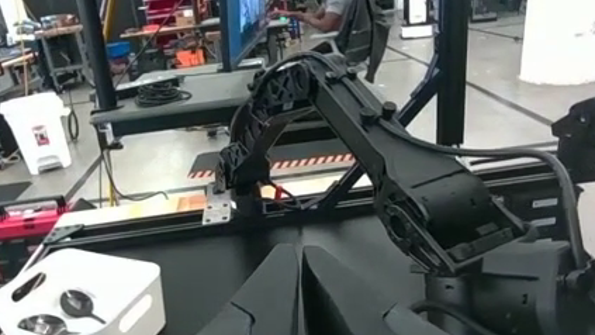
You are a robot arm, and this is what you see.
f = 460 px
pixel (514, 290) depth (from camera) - 293 millimeters
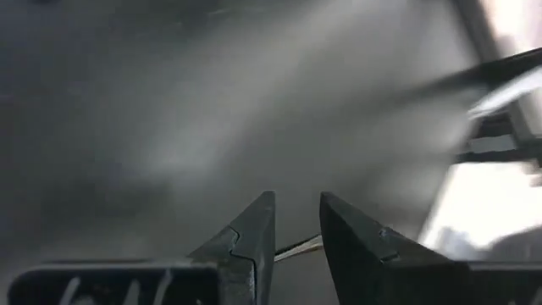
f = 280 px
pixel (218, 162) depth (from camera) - 242 millimeters
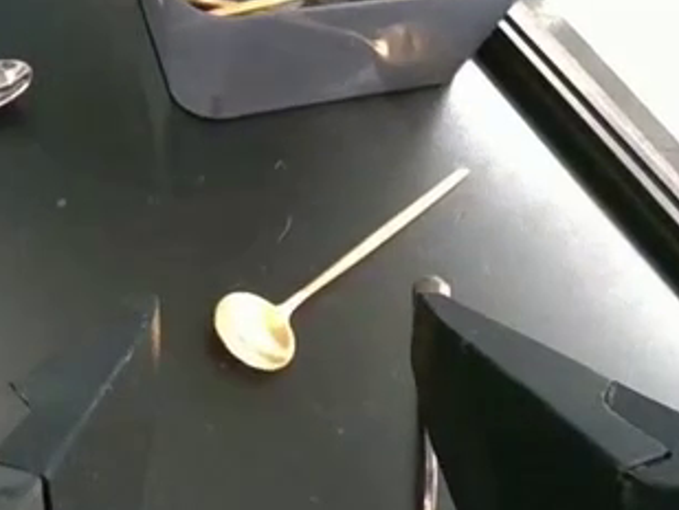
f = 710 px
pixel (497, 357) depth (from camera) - 86 millimeters
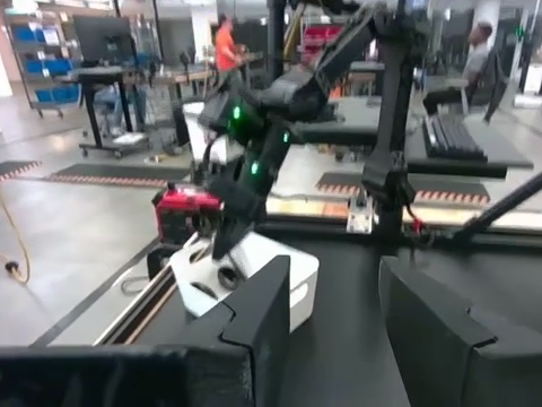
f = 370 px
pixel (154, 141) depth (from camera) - 4611 millimeters
